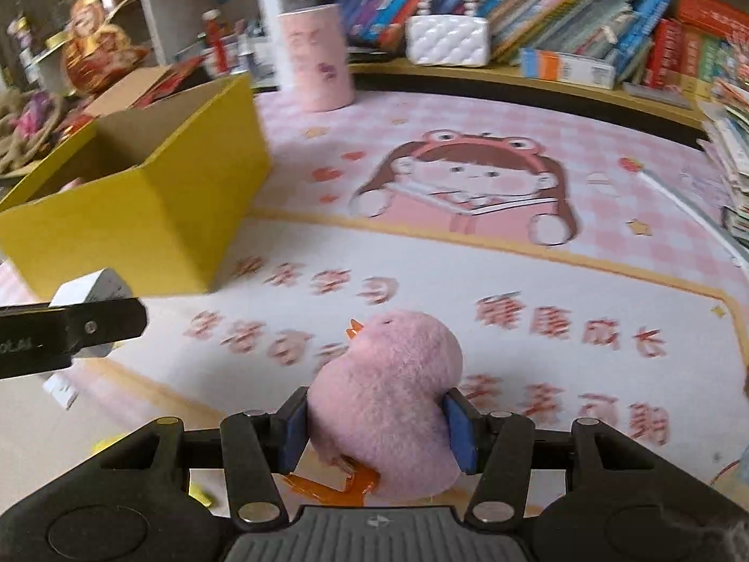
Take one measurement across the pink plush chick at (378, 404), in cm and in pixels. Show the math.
Real size ≈ 4.1 cm
Edges: (308, 402), (439, 406)
Size in the image = √((439 − 308)² + (406 − 402)²) = 131 px
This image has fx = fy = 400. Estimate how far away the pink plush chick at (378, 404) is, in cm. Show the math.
Distance from the camera = focal length × real size / size in the image = 400 × 4.1 / 131 = 12.5 cm
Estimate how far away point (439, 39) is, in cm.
52.3
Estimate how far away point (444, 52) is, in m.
0.54
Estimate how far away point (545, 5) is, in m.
0.46
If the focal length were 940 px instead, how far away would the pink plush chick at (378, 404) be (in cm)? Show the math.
Distance from the camera = focal length × real size / size in the image = 940 × 4.1 / 131 = 29.4 cm
